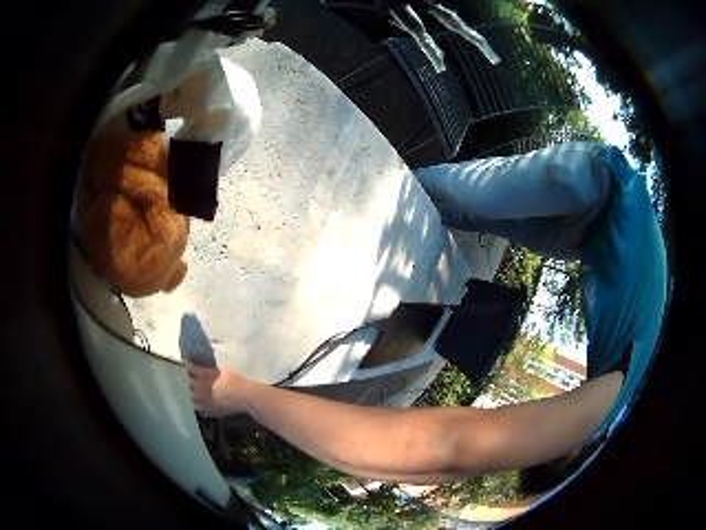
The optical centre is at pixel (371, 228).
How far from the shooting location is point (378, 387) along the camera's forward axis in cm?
154.8

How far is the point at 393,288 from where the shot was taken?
408 mm

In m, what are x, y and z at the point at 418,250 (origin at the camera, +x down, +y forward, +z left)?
(0.018, 0.433, -0.132)

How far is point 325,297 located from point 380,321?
0.583ft

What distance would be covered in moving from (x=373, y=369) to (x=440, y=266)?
0.425 metres

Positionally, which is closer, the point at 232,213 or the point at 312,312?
the point at 232,213

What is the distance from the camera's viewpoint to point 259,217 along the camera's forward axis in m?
0.199

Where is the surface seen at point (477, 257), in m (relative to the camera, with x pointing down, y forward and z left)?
(0.190, 2.116, -1.560)

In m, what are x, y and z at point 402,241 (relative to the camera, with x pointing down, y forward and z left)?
(-0.005, 0.386, -0.080)

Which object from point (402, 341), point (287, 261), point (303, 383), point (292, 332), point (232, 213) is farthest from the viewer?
point (402, 341)

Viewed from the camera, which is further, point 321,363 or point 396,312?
point 396,312

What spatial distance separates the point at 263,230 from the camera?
20.7 cm

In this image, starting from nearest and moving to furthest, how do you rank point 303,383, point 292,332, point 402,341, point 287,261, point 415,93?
1. point 287,261
2. point 292,332
3. point 303,383
4. point 402,341
5. point 415,93

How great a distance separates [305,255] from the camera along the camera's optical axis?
9.99 inches

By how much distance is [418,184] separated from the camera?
37.8cm

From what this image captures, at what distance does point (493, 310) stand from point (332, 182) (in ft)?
2.616

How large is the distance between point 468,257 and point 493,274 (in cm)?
175.0

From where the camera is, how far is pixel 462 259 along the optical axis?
25.97 inches

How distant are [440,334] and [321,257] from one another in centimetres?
79.1

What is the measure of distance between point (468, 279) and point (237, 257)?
0.926 metres

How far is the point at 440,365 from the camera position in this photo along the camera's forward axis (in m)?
2.829

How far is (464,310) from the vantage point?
2.314 ft

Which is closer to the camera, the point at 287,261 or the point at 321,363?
the point at 287,261
